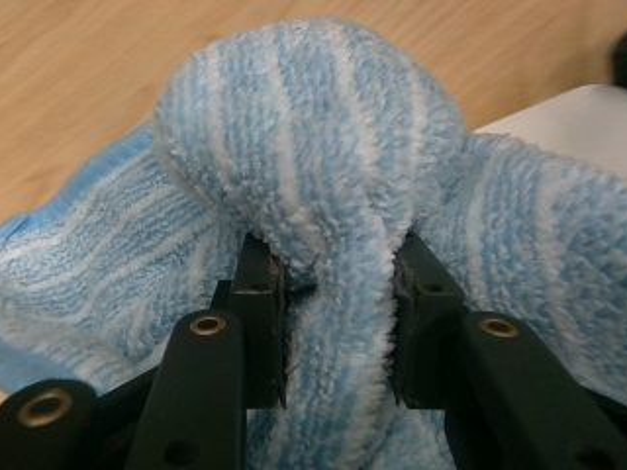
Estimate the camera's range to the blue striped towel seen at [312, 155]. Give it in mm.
88 mm
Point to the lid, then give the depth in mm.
lid not visible
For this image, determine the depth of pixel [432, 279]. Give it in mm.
81 mm
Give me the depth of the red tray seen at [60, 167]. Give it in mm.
no red tray visible
